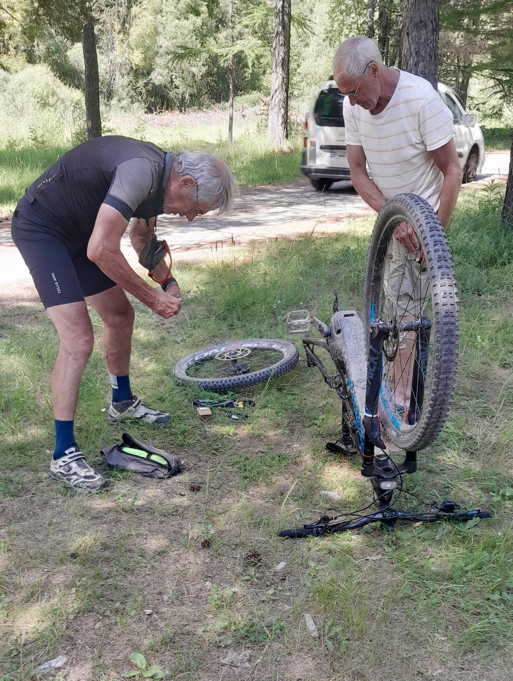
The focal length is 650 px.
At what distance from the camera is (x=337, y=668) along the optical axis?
2.31m

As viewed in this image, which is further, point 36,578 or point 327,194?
point 327,194

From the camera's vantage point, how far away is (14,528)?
3119 mm

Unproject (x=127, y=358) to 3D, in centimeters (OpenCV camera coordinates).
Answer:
(-79, 11, 401)

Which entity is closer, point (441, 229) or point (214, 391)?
point (441, 229)

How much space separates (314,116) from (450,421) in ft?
29.2

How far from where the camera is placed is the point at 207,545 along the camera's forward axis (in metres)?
2.98

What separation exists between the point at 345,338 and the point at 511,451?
1215 mm

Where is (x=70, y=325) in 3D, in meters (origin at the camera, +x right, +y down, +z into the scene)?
(-0.96, -0.08, 3.37)

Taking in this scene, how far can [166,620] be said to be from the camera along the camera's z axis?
2.55 meters

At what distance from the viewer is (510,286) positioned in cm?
606

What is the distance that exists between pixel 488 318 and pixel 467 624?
3.33 metres

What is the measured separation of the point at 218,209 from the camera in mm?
3332

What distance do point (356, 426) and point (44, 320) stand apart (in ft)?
11.5

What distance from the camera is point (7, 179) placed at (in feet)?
36.5

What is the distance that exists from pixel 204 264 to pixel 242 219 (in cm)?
293

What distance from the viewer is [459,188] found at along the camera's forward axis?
10.3 ft

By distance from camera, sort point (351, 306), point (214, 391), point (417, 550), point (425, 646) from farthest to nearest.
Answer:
1. point (351, 306)
2. point (214, 391)
3. point (417, 550)
4. point (425, 646)

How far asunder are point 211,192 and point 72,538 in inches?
70.0

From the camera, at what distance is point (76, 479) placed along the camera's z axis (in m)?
3.41

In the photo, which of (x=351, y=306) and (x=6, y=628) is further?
(x=351, y=306)

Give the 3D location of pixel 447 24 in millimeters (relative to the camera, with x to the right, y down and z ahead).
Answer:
(4041, -6701, 13727)

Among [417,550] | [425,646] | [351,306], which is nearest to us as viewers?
[425,646]
